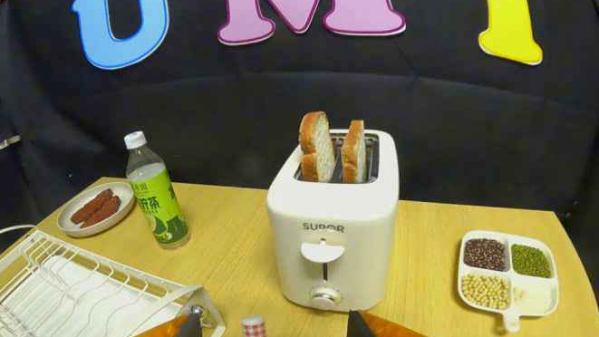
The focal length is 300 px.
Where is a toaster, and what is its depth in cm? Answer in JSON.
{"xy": [330, 218], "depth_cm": 23.3}
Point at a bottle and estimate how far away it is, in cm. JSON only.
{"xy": [149, 179], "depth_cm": 37.5}
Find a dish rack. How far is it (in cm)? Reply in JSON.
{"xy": [61, 302], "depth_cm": 34.4}
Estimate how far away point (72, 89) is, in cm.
61.1
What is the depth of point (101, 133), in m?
0.689
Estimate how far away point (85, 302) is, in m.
0.345
